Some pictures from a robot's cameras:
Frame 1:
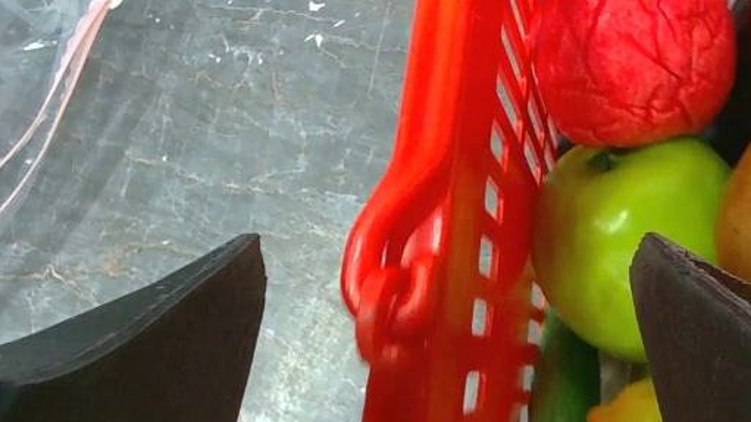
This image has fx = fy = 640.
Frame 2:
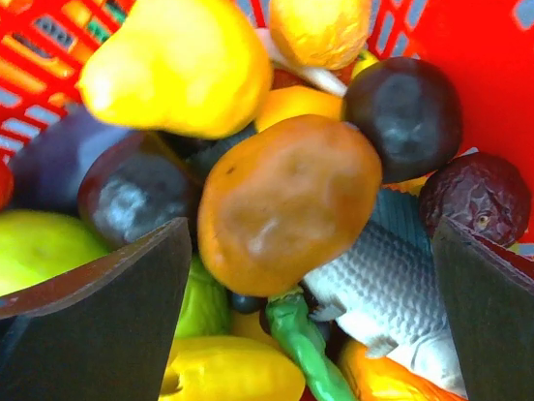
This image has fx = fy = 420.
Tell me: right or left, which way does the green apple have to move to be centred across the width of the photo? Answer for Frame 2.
Right.
